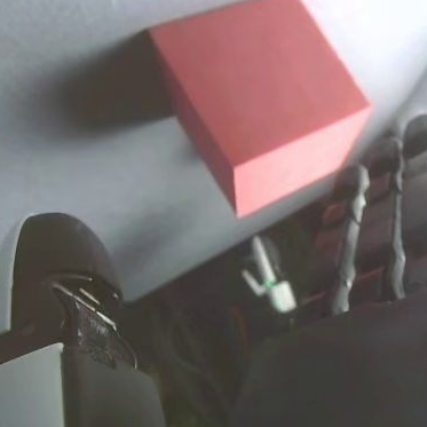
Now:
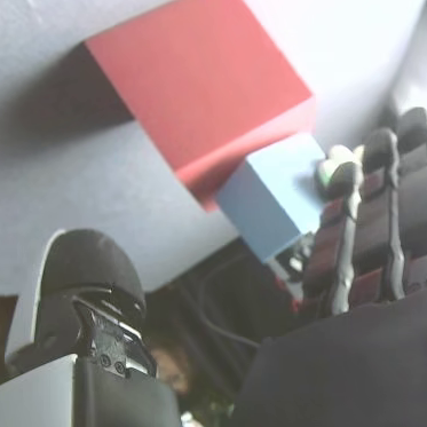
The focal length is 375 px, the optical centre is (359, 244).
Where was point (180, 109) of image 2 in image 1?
[243, 106]
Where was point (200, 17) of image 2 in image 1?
[266, 20]
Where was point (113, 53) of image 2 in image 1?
[178, 44]
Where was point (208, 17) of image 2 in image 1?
[274, 21]
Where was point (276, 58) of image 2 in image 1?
[338, 67]
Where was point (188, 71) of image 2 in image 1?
[252, 70]
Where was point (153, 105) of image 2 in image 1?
[217, 100]
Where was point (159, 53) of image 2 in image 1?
[224, 49]
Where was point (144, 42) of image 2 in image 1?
[210, 37]
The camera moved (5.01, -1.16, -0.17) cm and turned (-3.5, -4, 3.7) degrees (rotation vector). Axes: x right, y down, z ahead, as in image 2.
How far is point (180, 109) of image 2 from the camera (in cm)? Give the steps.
Match in image 1: (243, 106)
Lens distortion: small
With the camera's turn undone = (243, 106) rotated by (3.5, 4, -3.7) degrees = (259, 89)
Parallax in x = 259 - 180 = 79 px
Pixels from centre = 259 - 359 = -100 px
Depth = (focal length × move right - pixels from centre × move ahead) / parallax = (375 × 5.01 - (-100) × (-0.17)) / 79 = (1878.75 - 17) / 79 = 1861.75 / 79 = 23.6 cm
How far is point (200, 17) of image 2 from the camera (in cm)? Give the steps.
Match in image 1: (266, 20)
Lens distortion: small
With the camera's turn undone = (266, 20) rotated by (3.5, 4, -3.7) degrees = (275, -2)
Parallax in x = 275 - 200 = 75 px
Pixels from centre = 275 - 359 = -84 px
Depth = (focal length × move right - pixels from centre × move ahead) / parallax = (375 × 5.01 - (-84) × (-0.17)) / 75 = (1878.75 - 14.28) / 75 = 1864.47 / 75 = 24.9 cm
